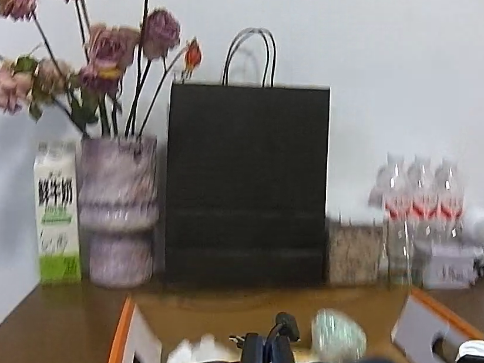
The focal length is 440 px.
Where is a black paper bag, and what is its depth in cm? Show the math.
Location: (246, 184)
Edge pixels: (243, 287), (247, 84)
Span in pixels = sqrt((247 - 243)^2 + (287 - 84)^2) = 203 px
Actual span ≈ 32.3 cm
Distance from the camera = focal length * actual span / span in pixels = 440 * 32.3 / 203 = 70.0 cm
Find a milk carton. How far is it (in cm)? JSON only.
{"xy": [57, 210], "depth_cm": 65.9}
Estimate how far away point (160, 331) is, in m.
0.464
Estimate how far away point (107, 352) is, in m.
0.474
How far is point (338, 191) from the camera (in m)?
0.818
